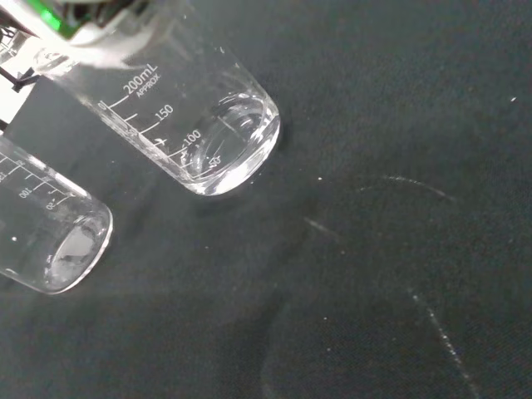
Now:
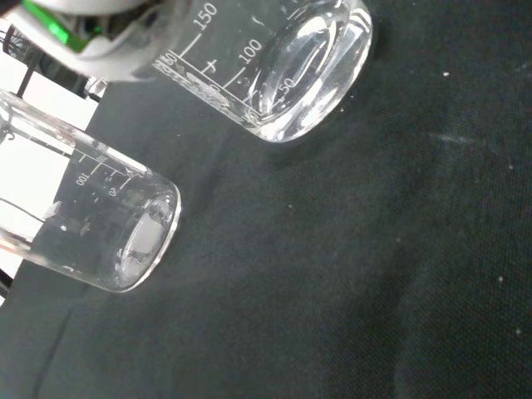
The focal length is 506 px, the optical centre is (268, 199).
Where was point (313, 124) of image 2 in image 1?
[230, 188]
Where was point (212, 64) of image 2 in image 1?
[163, 141]
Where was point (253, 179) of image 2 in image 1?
[179, 219]
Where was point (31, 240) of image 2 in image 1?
out of view
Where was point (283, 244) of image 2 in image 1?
[198, 275]
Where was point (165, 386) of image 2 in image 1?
[93, 372]
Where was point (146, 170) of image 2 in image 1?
[86, 195]
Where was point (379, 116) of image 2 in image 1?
[275, 195]
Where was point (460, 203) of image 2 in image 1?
[314, 268]
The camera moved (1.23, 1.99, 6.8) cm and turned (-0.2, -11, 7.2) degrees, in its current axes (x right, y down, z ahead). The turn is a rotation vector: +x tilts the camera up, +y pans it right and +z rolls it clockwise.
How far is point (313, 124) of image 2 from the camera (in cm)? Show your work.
Match in image 1: (230, 188)
Lens distortion: small
Corrected for the turn = (230, 188) rotated by (0.2, 11, -7.2) degrees = (326, 185)
Parallax in y = 185 - 124 = 61 px
Pixels from centre = 185 - 199 = -14 px
Depth = (focal length * move down - pixels from centre * move ahead) / parallax = (506 * 1.99 - (-14) * 6.8) / 61 = (1006.94 - (-95.2)) / 61 = 1102.14 / 61 = 18.1 cm
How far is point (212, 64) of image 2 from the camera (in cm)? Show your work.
Match in image 1: (163, 141)
Lens distortion: small
Corrected for the turn = (163, 141) rotated by (0.2, 11, -7.2) degrees = (255, 148)
Parallax in y = 148 - 64 = 84 px
Pixels from centre = 148 - 199 = -51 px
Depth = (focal length * move down - pixels from centre * move ahead) / parallax = (506 * 1.99 - (-51) * 6.8) / 84 = (1006.94 - (-346.8)) / 84 = 1353.74 / 84 = 16.1 cm
